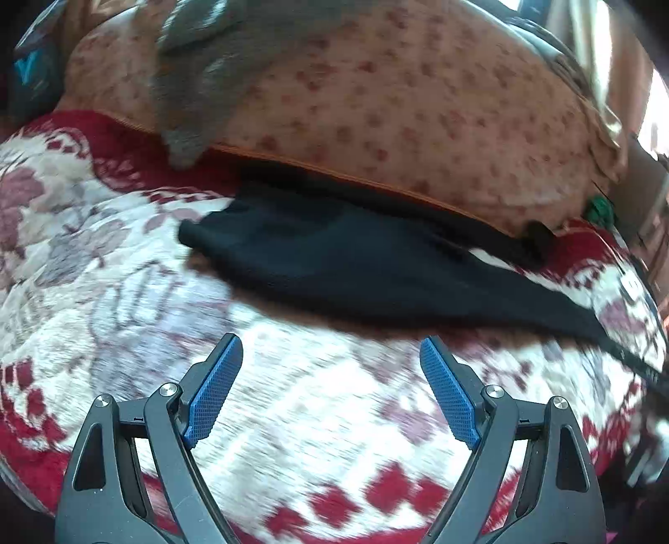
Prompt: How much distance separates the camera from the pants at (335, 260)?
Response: 200 mm

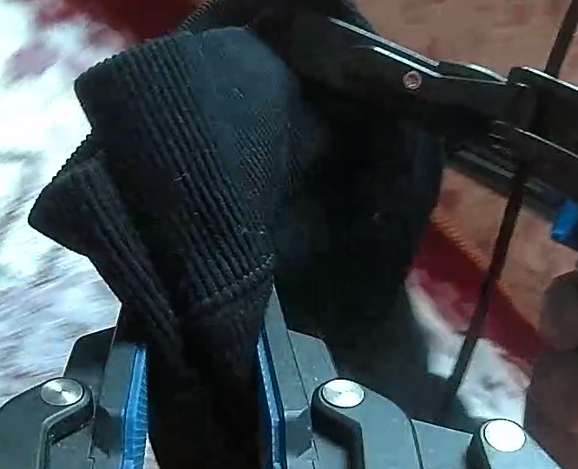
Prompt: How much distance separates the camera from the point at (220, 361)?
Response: 103 mm

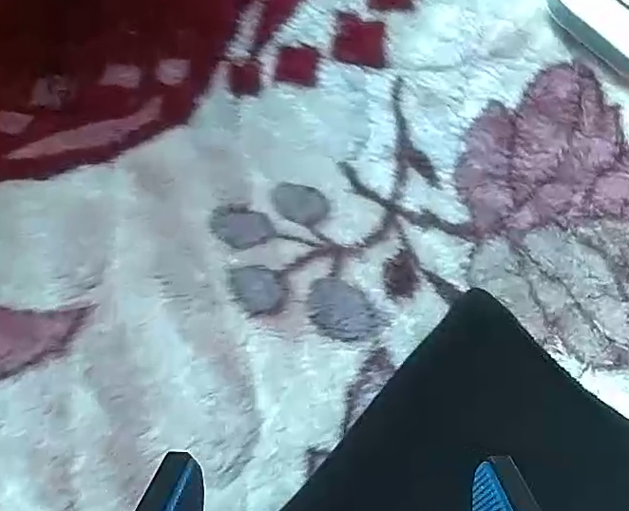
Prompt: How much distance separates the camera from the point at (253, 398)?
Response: 178 mm

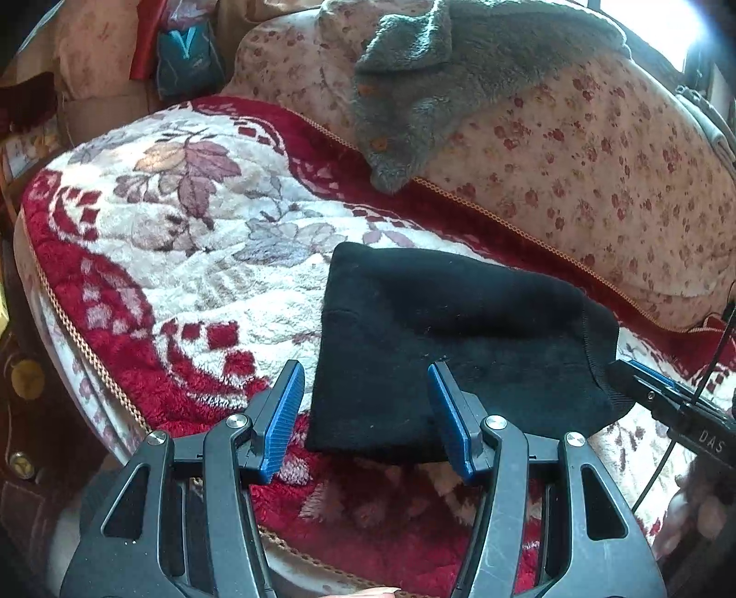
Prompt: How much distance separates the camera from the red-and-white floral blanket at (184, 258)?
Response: 272 mm

